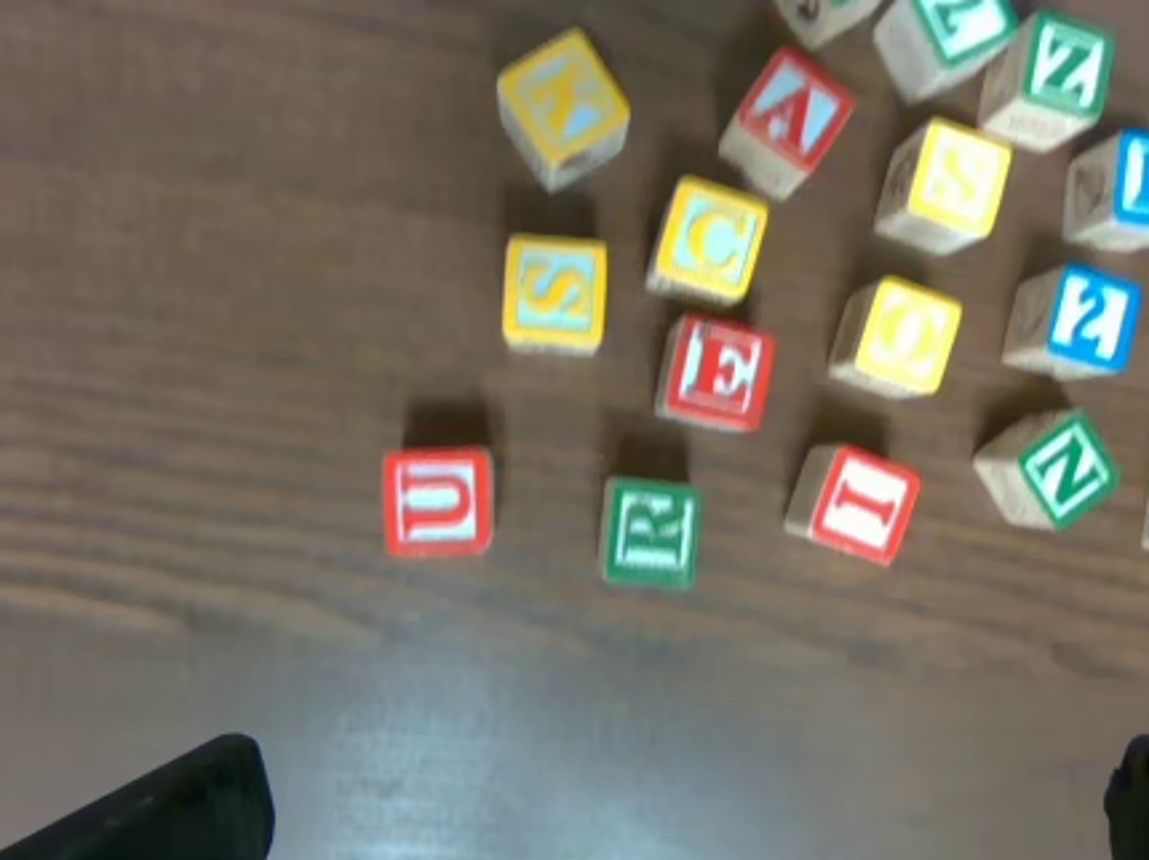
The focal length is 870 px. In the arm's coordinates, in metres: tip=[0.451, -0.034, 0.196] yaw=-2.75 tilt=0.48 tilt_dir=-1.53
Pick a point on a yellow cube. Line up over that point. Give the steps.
Yellow cube: at (554, 265)
Where the gripper would land: (574, 578)
Offset right in the image ≈ -0.008 m
Offset up in the image ≈ 0.098 m
Image right, in the arm's axes = (cos(yaw), sin(yaw)) = (cos(-2.75), sin(-2.75)) = (-0.924, -0.382)
Image up, in the arm's axes = (-sin(yaw), cos(yaw)) = (0.382, -0.924)
Move = offset right × image right + offset up × image up = -0.008 × (-0.924, -0.382) + 0.098 × (0.382, -0.924) = (0.045, -0.087) m
Target = tip + move = (0.451, -0.034) + (0.045, -0.087) = (0.496, -0.121) m
Distance to move = √(0.045² + (-0.087)²) = 0.098 m
Lined up to begin with (within 0.02 m)? 0.098 ≥ 0.02, so no
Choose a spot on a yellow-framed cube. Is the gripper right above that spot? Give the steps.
Yellow-framed cube: at (899, 332)
Where the gripper would land: (574, 578)
Offset right in the image ≈ 0.101 m
Offset up in the image ≈ 0.082 m
Image right, in the arm's axes = (cos(yaw), sin(yaw)) = (cos(-2.75), sin(-2.75)) = (-0.924, -0.382)
Image up, in the arm's axes = (-sin(yaw), cos(yaw)) = (0.382, -0.924)
Move = offset right × image right + offset up × image up = 0.101 × (-0.924, -0.382) + 0.082 × (0.382, -0.924) = (-0.062, -0.114) m
Target = tip + move = (0.451, -0.034) + (-0.062, -0.114) = (0.389, -0.148) m
Distance to move = √((-0.062)² + (-0.114)²) = 0.130 m
Lined up (within 0.02 m)? 0.130 ≥ 0.02, so no
